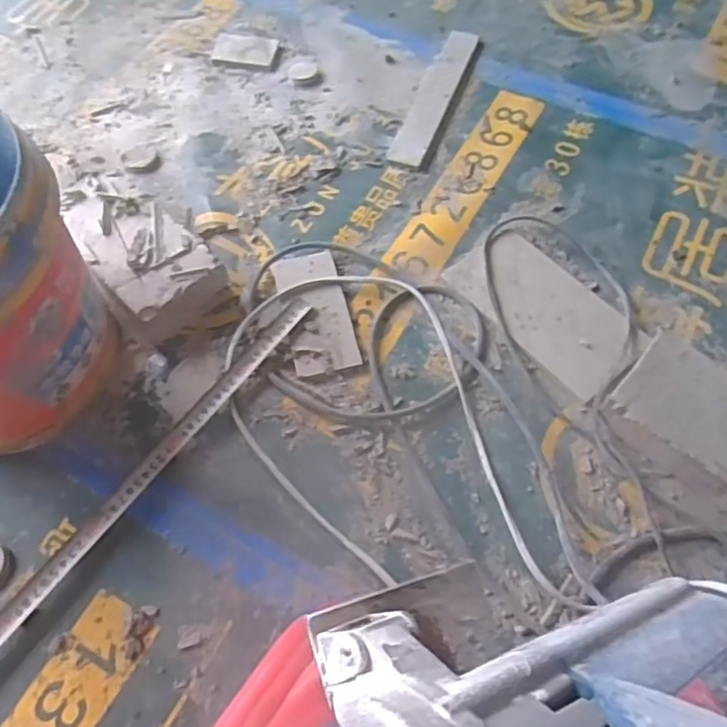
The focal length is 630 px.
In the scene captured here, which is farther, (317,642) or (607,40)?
(607,40)

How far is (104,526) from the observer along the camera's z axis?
0.56 meters

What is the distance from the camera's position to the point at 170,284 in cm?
65.3

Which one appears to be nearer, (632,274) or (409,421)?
(409,421)

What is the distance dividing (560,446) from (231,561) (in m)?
0.32

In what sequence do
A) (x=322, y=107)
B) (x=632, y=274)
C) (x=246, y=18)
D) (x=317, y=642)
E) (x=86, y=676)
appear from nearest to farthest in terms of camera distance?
(x=317, y=642) → (x=86, y=676) → (x=632, y=274) → (x=322, y=107) → (x=246, y=18)

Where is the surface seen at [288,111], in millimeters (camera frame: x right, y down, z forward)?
(-99, -334, 838)

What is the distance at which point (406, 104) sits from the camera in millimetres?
835

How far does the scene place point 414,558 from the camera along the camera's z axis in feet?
1.82

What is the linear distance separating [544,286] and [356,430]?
0.26 meters

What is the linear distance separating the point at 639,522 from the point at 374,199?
17.91 inches

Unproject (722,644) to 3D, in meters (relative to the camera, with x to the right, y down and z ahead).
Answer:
(0.146, 0.114, 0.257)

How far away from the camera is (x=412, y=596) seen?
0.28m

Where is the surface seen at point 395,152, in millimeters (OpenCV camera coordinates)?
(40, -266, 796)

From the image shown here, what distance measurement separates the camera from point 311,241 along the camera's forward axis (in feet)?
2.38

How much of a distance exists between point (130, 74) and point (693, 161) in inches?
29.52

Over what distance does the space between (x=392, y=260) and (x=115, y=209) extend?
311 mm

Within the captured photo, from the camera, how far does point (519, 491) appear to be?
58.1 centimetres

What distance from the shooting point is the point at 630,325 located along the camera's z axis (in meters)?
0.66

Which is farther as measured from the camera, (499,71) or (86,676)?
(499,71)

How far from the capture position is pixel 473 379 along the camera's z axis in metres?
0.64

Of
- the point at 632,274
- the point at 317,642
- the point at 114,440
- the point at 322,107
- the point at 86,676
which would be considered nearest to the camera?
the point at 317,642

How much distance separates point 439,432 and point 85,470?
0.34m
